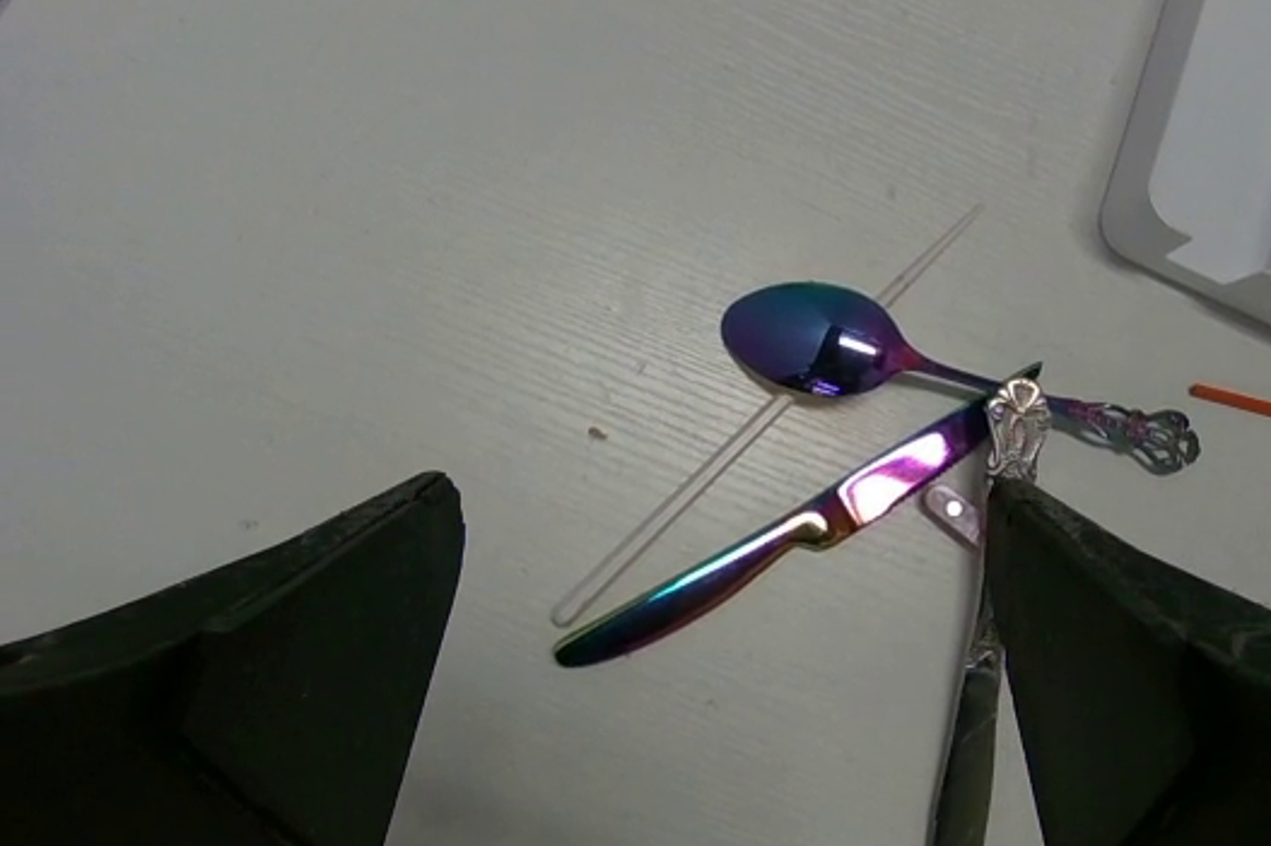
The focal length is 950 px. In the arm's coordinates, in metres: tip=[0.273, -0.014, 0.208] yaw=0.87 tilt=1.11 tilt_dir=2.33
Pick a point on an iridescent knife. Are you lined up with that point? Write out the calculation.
Iridescent knife: at (876, 488)
Where the gripper would land if it went straight down: (615, 550)
Error right in the picture ≈ 0.098 m
Error up in the picture ≈ 0.025 m
Picture right, in the arm's axes = (cos(yaw), sin(yaw)) = (cos(0.87), sin(0.87)) = (0.645, 0.764)
Picture up, in the arm's axes = (-sin(yaw), cos(yaw)) = (-0.764, 0.645)
Move = error right * picture right + error up * picture up = 0.098 * (0.645, 0.764) + 0.025 * (-0.764, 0.645) = (0.044, 0.091) m
Goal = tip + move = (0.273, -0.014) + (0.044, 0.091) = (0.317, 0.077) m
Length of the move = sqrt(0.044^2 + 0.091^2) = 0.101 m
Lined up (within 0.02 m)? 0.101 >= 0.02, so no
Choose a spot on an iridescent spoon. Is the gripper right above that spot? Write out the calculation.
Iridescent spoon: at (811, 338)
Where the gripper would land if it went straight down: (615, 550)
Error right in the picture ≈ 0.068 m
Error up in the picture ≈ 0.079 m
Picture right, in the arm's axes = (cos(yaw), sin(yaw)) = (cos(0.87), sin(0.87)) = (0.645, 0.764)
Picture up, in the arm's axes = (-sin(yaw), cos(yaw)) = (-0.764, 0.645)
Move = error right * picture right + error up * picture up = 0.068 * (0.645, 0.764) + 0.079 * (-0.764, 0.645) = (-0.016, 0.103) m
Goal = tip + move = (0.273, -0.014) + (-0.016, 0.103) = (0.257, 0.089) m
Length of the move = sqrt((-0.016)^2 + 0.103^2) = 0.104 m
Lined up (within 0.02 m)? 0.104 >= 0.02, so no
